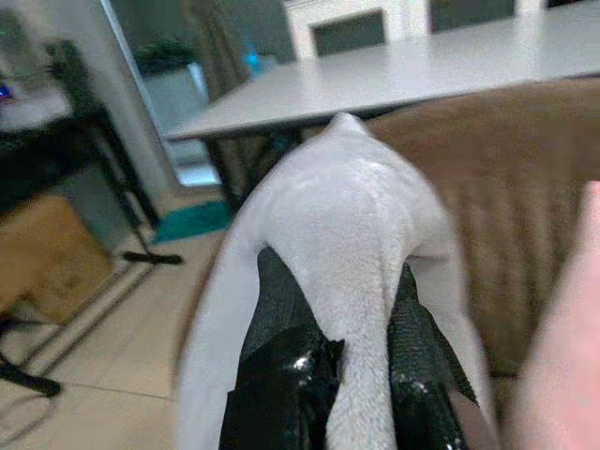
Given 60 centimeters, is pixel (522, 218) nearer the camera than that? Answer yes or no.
Yes.
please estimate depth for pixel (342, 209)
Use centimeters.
7.1 centimeters or so.
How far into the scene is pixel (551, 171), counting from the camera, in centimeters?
Close to 45.5 centimeters.
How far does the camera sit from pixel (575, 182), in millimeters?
Roughly 445 millimeters.
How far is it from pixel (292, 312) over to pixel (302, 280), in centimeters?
0.6 centimeters
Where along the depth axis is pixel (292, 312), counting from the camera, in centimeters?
The camera is 6.1 centimeters from pixel (292, 312).
